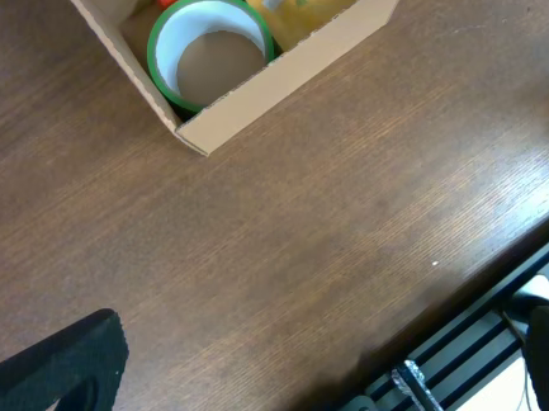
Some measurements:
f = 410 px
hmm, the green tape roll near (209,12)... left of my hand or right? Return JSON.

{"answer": "left"}

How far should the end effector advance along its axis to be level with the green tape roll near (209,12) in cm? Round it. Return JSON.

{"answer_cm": 27}

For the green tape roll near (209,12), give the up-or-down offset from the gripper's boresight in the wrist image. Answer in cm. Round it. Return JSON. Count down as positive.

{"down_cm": -5}

